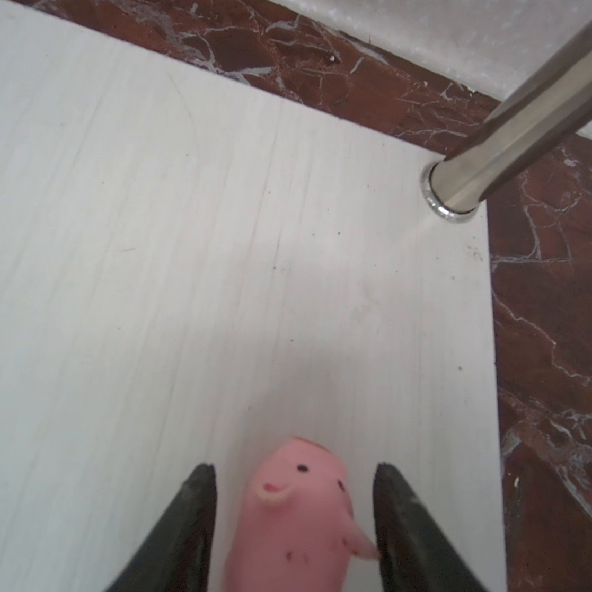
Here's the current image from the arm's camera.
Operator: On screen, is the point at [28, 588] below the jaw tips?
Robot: Yes.
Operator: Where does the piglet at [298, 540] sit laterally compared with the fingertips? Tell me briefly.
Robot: 0.3 centimetres right to line up with the piglet at [298, 540].
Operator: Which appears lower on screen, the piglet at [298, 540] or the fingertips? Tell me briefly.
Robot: The piglet at [298, 540] is lower in the shot.
